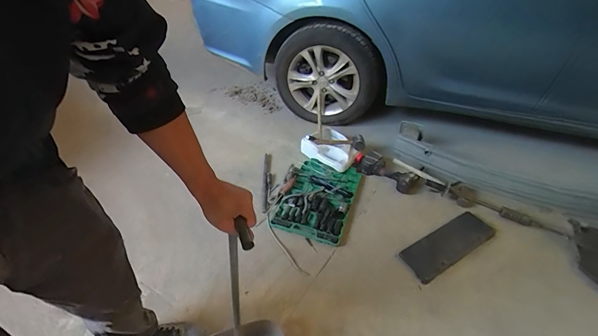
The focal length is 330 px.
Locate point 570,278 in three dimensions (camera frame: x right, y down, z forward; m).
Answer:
(0.977, 0.398, 1.184)

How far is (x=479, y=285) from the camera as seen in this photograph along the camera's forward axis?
3.940 feet

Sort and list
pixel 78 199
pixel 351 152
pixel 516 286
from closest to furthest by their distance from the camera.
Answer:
pixel 78 199 < pixel 516 286 < pixel 351 152

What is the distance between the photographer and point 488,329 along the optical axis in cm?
104.2

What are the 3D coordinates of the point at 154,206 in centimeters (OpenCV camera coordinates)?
(-61.2, 16.2, 139.3)

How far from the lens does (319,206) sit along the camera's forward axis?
1441 mm

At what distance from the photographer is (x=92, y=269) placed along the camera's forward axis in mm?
566

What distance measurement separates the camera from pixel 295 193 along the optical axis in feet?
4.88

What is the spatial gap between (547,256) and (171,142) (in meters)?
1.41

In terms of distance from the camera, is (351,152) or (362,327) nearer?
(362,327)

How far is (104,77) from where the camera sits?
14.79 inches

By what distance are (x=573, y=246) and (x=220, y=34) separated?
189.7 cm

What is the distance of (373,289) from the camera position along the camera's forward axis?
1.16 meters

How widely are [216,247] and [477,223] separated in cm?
105.0

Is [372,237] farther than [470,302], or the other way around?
[372,237]

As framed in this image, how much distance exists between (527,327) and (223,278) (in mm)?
1024

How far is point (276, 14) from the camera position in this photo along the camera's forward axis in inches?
67.31

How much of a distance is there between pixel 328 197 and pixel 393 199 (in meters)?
0.31

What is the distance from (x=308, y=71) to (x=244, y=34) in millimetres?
412

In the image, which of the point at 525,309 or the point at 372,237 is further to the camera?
the point at 372,237

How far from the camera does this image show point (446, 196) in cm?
147.7

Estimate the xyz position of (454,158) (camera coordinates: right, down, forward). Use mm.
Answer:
(719, -42, 1523)

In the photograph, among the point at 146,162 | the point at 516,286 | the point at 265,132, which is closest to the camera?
the point at 516,286
